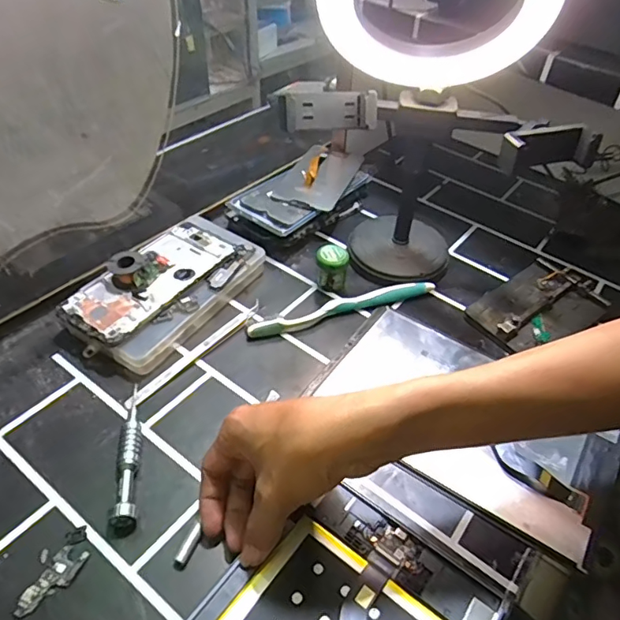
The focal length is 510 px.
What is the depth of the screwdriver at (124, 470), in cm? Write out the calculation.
Opposite edges: (137, 386), (117, 537)
Real size parallel to the image plane ≈ 10.9 cm
Apparent size = √((137 − 117)² + (537 − 386)²) = 152 px
Depth = focal length × real size ÷ apparent size = 510 × 10.9 ÷ 152 = 36.6 cm
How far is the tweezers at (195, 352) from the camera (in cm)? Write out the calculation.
Opposite edges: (125, 406), (256, 309)
Real size parallel to the image plane ≈ 14.1 cm
Apparent size = √((256 − 125)² + (406 − 309)²) = 163 px
Depth = focal length × real size ÷ apparent size = 510 × 14.1 ÷ 163 = 44.1 cm
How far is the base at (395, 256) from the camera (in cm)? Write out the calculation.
Opposite edges: (347, 247), (447, 247)
Real size parallel to the image plane ≈ 10.6 cm
Apparent size = 447 − 347 = 100 px
Depth = focal length × real size ÷ apparent size = 510 × 10.6 ÷ 100 = 54.1 cm
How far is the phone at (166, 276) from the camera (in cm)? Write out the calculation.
Opposite edges: (77, 330), (220, 236)
Real size parallel to the image plane ≈ 15.5 cm
Apparent size = √((220 − 77)² + (330 − 236)²) = 171 px
Depth = focal length × real size ÷ apparent size = 510 × 15.5 ÷ 171 = 46.2 cm
